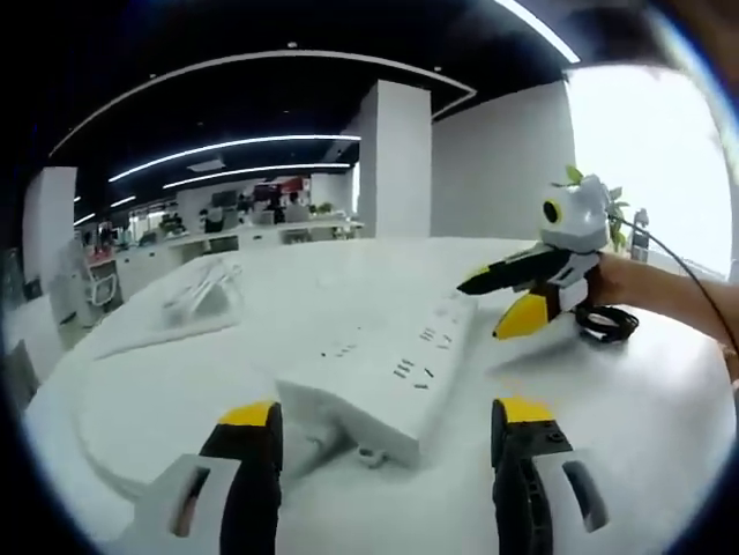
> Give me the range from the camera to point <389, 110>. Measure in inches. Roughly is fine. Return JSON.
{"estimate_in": 101}
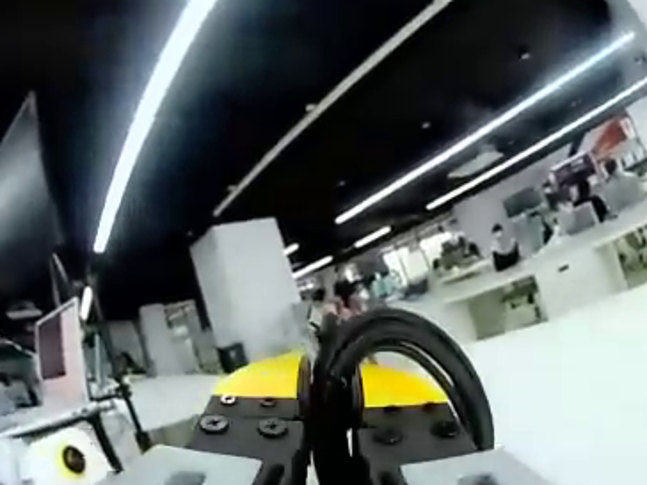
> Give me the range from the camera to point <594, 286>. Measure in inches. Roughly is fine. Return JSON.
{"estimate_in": 73}
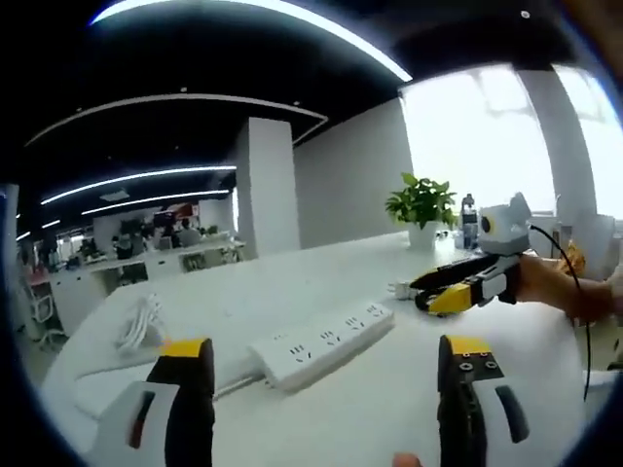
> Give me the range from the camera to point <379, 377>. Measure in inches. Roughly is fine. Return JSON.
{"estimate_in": 7}
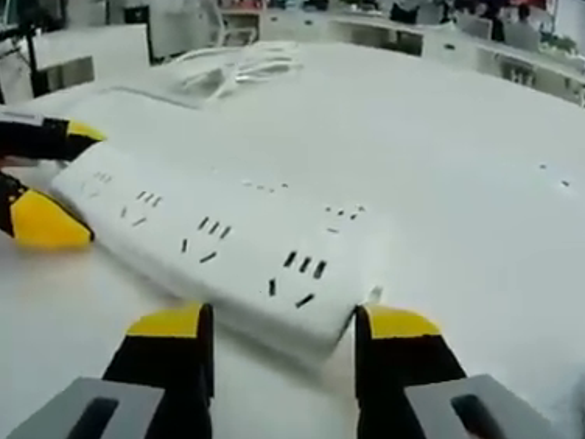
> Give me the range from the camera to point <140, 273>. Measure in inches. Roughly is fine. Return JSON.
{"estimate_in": 6}
